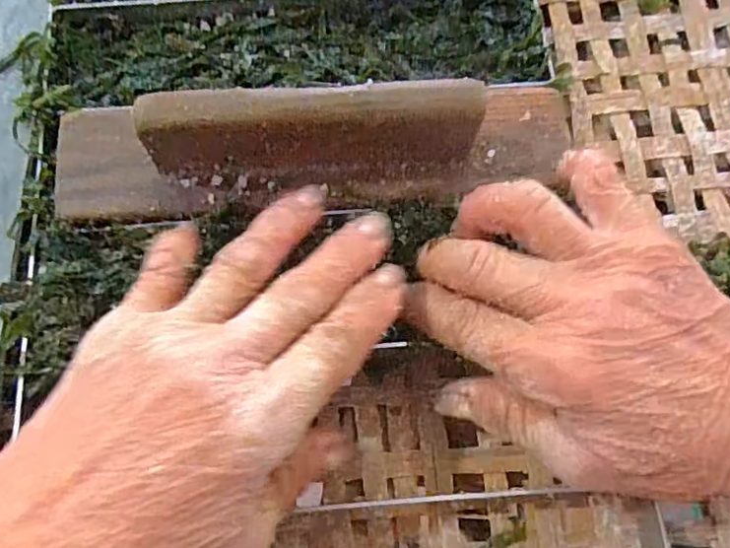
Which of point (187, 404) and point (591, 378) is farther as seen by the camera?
point (591, 378)

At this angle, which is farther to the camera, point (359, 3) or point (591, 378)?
point (359, 3)

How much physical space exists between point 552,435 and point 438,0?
21.8 cm

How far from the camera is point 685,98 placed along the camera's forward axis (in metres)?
0.30

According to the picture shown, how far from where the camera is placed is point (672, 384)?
7.38 inches

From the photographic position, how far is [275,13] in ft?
0.98

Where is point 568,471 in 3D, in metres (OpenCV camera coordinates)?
(0.069, 0.067, 0.203)

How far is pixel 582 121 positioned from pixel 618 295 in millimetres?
137

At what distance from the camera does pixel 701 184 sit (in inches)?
11.24

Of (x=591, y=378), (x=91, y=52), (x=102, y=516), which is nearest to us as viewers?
(x=102, y=516)

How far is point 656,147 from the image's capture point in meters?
0.29

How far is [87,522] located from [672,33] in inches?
13.43

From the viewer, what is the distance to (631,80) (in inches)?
11.91

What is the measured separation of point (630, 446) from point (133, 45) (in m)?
0.28

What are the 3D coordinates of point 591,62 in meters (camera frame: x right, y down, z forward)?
(0.117, -0.109, 0.307)

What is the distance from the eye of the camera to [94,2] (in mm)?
292

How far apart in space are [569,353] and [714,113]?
186 millimetres

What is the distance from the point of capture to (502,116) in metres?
0.27

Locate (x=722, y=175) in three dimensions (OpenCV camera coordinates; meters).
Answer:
(0.171, -0.047, 0.287)

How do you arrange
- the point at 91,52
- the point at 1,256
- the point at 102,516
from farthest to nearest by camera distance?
the point at 91,52, the point at 1,256, the point at 102,516

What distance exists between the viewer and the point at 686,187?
28.4 cm

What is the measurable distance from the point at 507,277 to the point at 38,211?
0.20 m

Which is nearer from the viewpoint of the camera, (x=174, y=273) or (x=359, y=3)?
(x=174, y=273)
